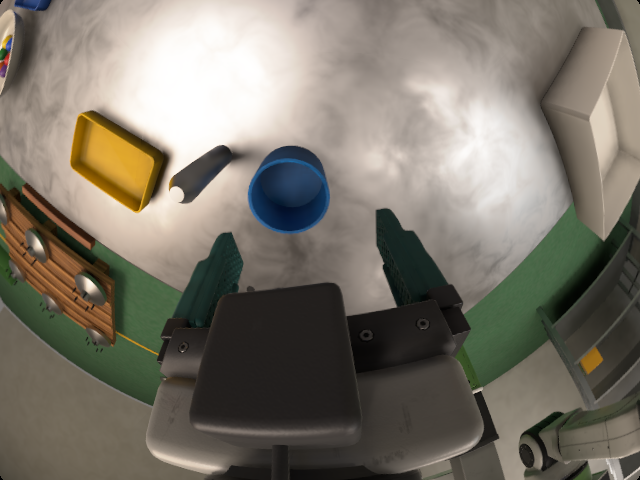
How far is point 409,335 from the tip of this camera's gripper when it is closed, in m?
0.106

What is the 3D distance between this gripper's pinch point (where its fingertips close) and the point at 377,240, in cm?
4.8

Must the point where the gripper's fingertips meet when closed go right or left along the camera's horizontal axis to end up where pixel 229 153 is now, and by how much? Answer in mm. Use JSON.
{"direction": "left", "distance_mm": 82}

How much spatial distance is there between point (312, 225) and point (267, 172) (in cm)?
7.8

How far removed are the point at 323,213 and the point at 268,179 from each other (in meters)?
0.077

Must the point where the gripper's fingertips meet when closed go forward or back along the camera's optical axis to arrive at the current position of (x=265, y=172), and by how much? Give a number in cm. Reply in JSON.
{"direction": "forward", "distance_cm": 8.2}

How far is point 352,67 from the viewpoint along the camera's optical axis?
18.7 centimetres

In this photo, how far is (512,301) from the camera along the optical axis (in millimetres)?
1921

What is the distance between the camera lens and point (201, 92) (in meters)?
0.188

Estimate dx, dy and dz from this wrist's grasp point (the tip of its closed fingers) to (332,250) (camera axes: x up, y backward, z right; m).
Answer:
(-0.015, -0.148, 0.026)

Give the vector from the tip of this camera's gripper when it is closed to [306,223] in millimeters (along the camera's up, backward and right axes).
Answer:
(14, -69, -3)

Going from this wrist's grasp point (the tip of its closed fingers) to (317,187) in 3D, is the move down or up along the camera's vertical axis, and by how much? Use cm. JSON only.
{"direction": "up", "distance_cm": 5.5}

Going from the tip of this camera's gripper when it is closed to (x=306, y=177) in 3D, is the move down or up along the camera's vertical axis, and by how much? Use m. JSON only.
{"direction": "up", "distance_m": 0.064}

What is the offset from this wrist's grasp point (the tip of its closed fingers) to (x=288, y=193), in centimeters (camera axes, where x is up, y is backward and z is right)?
(4.9, -9.7, -2.4)

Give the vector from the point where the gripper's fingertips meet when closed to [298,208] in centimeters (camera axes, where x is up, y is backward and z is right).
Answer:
(3.3, -10.2, -1.4)

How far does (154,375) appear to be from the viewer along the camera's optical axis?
2.463m

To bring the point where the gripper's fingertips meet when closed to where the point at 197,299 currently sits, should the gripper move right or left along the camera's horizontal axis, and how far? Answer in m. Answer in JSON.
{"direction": "left", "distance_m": 0.048}

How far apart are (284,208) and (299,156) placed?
7.6cm

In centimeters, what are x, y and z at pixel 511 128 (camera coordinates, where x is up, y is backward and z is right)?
(14.5, -21.7, 24.8)

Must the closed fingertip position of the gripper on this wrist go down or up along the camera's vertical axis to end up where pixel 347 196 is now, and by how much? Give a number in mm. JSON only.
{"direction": "up", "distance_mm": 48}
